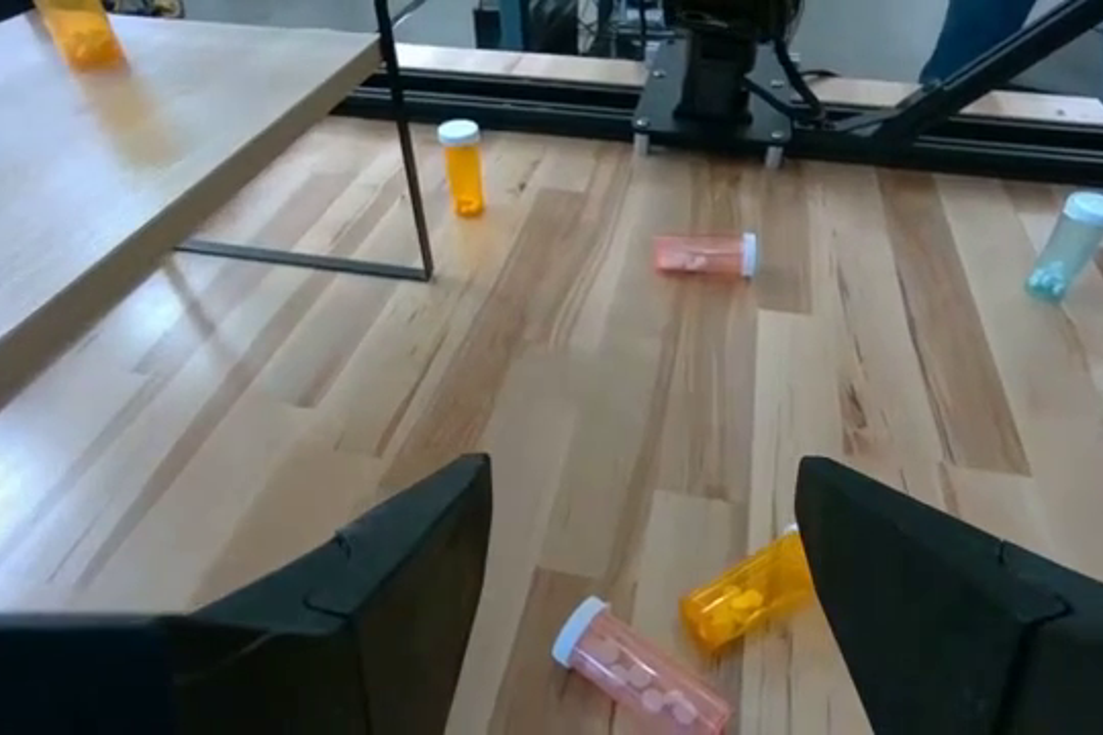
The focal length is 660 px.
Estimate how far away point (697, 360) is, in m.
0.372
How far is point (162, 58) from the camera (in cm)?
30.3
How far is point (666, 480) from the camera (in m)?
0.313
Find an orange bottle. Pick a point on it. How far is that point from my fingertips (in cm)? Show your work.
Where the fingertips would meet: at (657, 488), depth ≈ 11.0 cm
Orange bottle: at (750, 589), depth ≈ 26.2 cm
Forward = object depth - fingertip depth = 26.2 - 11.0 = 15.2 cm
Right of the fingertips ≈ 5.1 cm
Down from the fingertips ≈ 6.7 cm
Distance = √(forward² + right² + down²) = √(15.2² + 5.1² + 6.7²) = 17.4 cm
